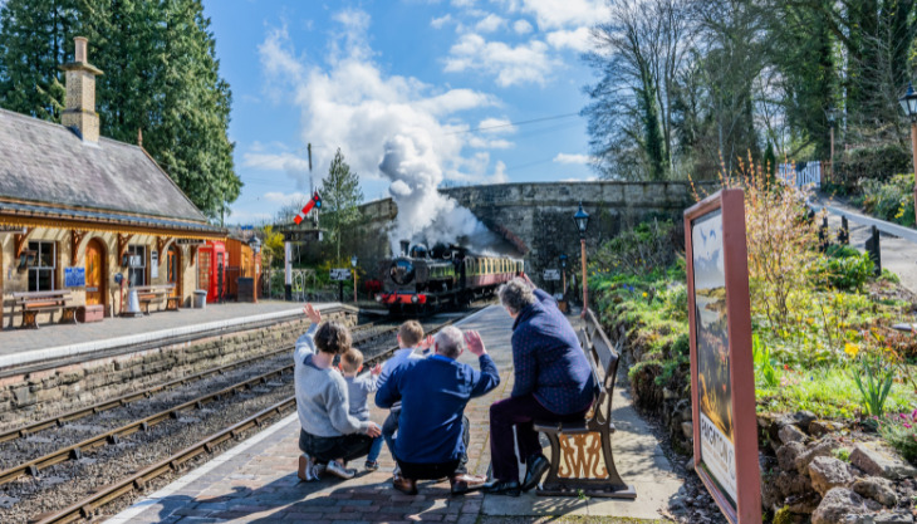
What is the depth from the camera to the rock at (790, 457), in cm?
309.0
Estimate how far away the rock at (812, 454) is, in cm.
289.2
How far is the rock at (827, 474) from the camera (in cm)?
262.1
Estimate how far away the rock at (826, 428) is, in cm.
319.3
